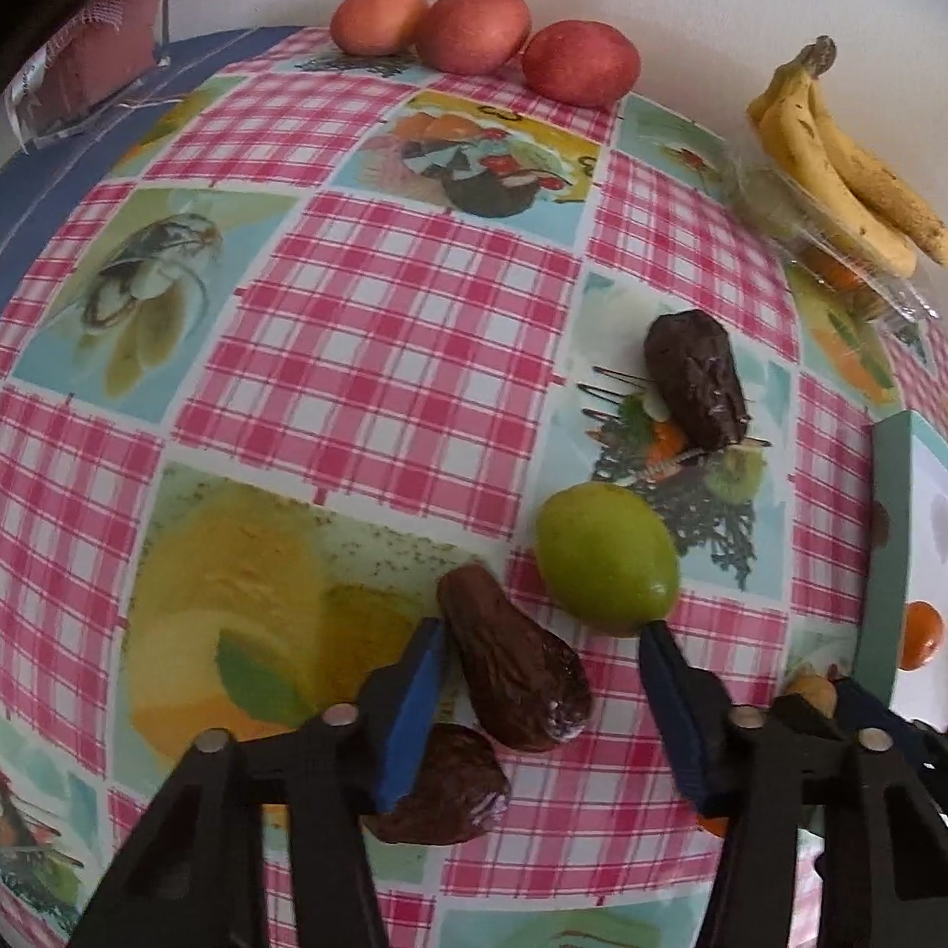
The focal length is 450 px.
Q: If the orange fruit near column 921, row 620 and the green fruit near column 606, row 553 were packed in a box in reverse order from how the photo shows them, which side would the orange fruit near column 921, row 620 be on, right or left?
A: Left.
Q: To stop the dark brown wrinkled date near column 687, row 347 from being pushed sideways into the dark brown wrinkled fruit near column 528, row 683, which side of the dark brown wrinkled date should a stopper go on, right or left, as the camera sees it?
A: Left.
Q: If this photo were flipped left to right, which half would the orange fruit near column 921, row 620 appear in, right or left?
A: Left.
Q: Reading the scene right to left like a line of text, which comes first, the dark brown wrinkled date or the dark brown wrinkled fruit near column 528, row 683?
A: The dark brown wrinkled date.
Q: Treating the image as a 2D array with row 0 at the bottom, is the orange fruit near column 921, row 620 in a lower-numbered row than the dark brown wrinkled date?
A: Yes.
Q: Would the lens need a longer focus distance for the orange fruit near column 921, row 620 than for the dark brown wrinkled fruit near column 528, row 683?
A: Yes.
